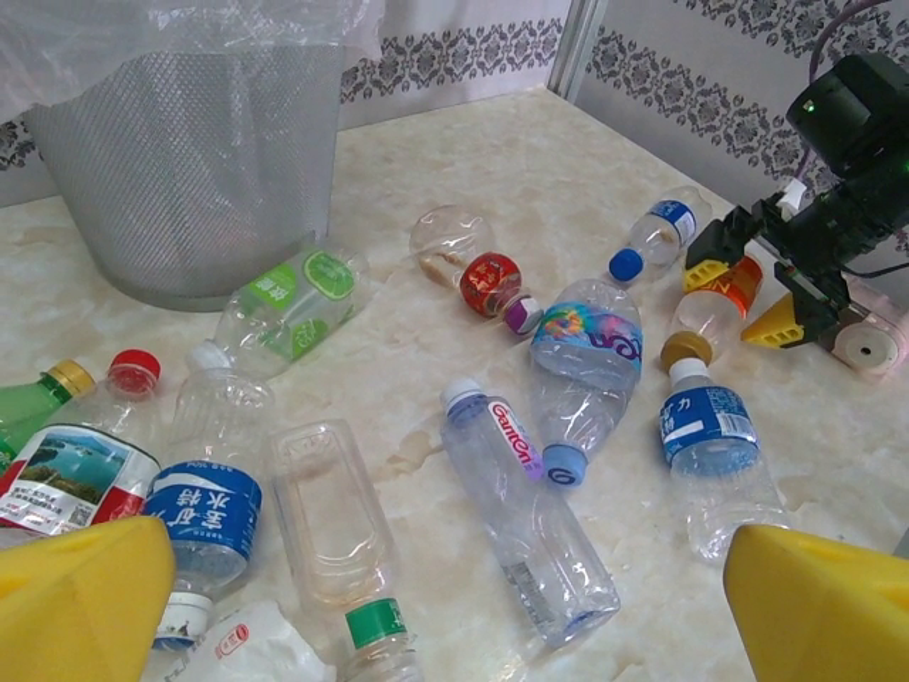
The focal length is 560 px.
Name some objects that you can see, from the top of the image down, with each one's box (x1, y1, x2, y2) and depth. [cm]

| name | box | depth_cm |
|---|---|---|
| silver mesh trash can | [26, 45, 344, 311] | 37.7 |
| clear plastic bottle | [409, 205, 496, 290] | 54.0 |
| bottle with red label | [410, 206, 543, 335] | 53.9 |
| bottle with green label | [187, 246, 371, 379] | 41.8 |
| plastic bottle with blue label | [530, 278, 643, 487] | 44.9 |
| bottle with red cap | [0, 350, 162, 536] | 31.6 |
| clear plastic bottle | [660, 358, 788, 563] | 43.0 |
| green plastic bottle | [0, 359, 94, 475] | 34.1 |
| clear plastic bottle | [530, 362, 631, 487] | 41.2 |
| plastic bottle with blue label | [145, 369, 274, 649] | 30.5 |
| clear plastic bottle | [442, 379, 619, 648] | 32.6 |
| clear plastic bottle | [271, 421, 423, 682] | 36.2 |
| white plastic wrapper | [155, 601, 337, 682] | 26.5 |

